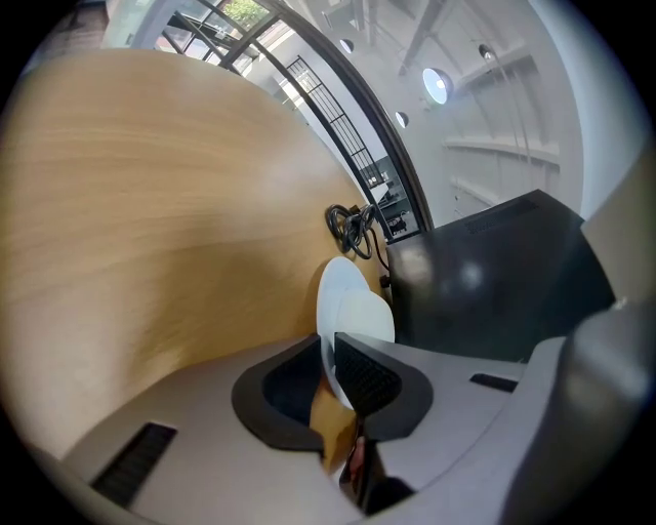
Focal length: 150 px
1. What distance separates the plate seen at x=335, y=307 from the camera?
0.137 metres
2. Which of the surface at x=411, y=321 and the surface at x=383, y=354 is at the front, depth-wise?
The surface at x=383, y=354
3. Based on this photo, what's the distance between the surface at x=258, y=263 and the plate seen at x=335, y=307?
0.081 metres
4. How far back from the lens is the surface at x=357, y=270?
0.173 metres
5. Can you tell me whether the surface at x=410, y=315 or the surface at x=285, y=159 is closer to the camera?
The surface at x=285, y=159
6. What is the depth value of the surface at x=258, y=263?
0.088 metres
